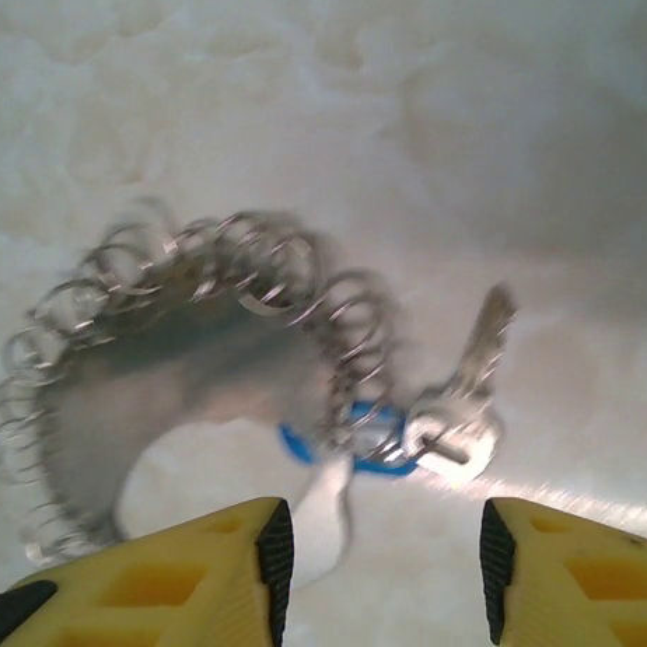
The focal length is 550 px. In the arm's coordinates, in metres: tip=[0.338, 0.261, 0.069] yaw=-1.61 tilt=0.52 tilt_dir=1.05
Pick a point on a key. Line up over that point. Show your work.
Key: at (454, 426)
Spot straight below the gripper: (488, 407)
Offset right in the picture: about -0.010 m
Offset up in the picture: about -0.007 m
Picture right, in the arm's axes = (cos(yaw), sin(yaw)) = (cos(-1.61), sin(-1.61)) = (-0.039, -0.999)
Picture up, in the arm's axes = (-sin(yaw), cos(yaw)) = (0.999, -0.039)
Move = offset right * picture right + offset up * picture up = -0.010 * (-0.039, -0.999) + (-0.007) * (0.999, -0.039) = (-0.007, 0.010) m
Target = tip + move = (0.338, 0.261) + (-0.007, 0.010) = (0.331, 0.271) m
Length of the move = sqrt((-0.007)^2 + 0.010^2) = 0.012 m
Already lined up (within 0.02 m)? 0.012 < 0.02, so yes
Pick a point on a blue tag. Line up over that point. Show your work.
Blue tag: at (297, 447)
Spot straight below the gripper: (488, 407)
Offset right in the picture: about -0.061 m
Offset up in the picture: about -0.024 m
Picture right, in the arm's axes = (cos(yaw), sin(yaw)) = (cos(-1.61), sin(-1.61)) = (-0.039, -0.999)
Picture up, in the arm's axes = (-sin(yaw), cos(yaw)) = (0.999, -0.039)
Move = offset right * picture right + offset up * picture up = -0.061 * (-0.039, -0.999) + (-0.024) * (0.999, -0.039) = (-0.022, 0.062) m
Target = tip + move = (0.338, 0.261) + (-0.022, 0.062) = (0.316, 0.323) m
Length of the move = sqrt((-0.022)^2 + 0.062^2) = 0.066 m
Already lined up (within 0.02 m)? 0.066 >= 0.02, so no
